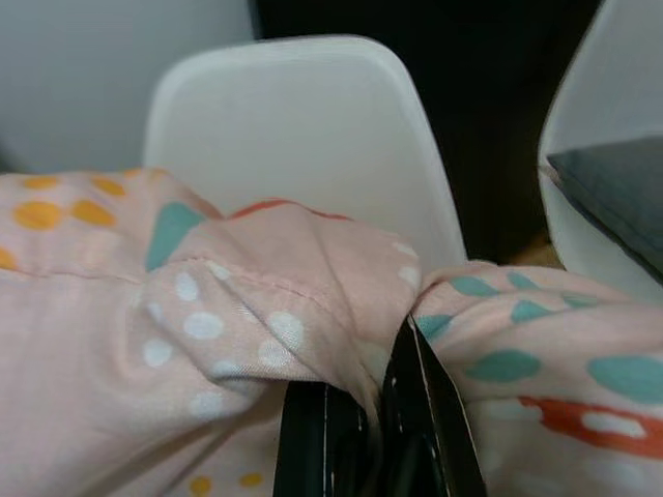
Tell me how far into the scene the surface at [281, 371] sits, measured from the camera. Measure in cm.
6.9 centimeters

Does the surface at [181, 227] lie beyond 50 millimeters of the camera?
Yep

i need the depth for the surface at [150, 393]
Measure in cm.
8.1 centimeters

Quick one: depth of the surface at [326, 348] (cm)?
7.0 centimeters

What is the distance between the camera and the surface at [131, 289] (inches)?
3.7 inches

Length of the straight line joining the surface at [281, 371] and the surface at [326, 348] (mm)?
8 millimeters

